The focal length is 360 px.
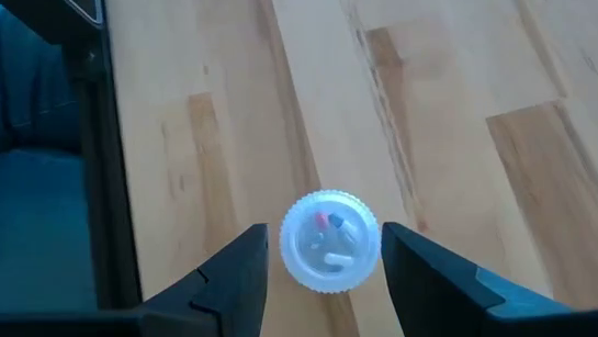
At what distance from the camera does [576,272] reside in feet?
0.519

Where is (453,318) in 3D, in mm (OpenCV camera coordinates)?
(29, 29, 67)

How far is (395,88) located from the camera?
0.602 ft

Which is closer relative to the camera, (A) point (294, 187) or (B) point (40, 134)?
(A) point (294, 187)

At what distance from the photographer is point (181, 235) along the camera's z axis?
0.564 feet

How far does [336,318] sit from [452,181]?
0.085m

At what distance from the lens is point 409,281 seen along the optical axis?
0.085 meters

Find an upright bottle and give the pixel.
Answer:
(330, 242)

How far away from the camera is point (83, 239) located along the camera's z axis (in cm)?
38.8

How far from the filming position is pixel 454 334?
6.6 cm

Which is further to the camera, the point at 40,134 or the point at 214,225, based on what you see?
the point at 40,134

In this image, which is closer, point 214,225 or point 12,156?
point 214,225

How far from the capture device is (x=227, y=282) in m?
0.067

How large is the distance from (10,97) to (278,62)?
39.8 cm

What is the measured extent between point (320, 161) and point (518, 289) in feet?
0.388

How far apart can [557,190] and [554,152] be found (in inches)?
0.74

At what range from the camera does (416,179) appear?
172mm

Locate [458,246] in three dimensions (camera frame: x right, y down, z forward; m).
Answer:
(0.074, 0.036, 0.164)
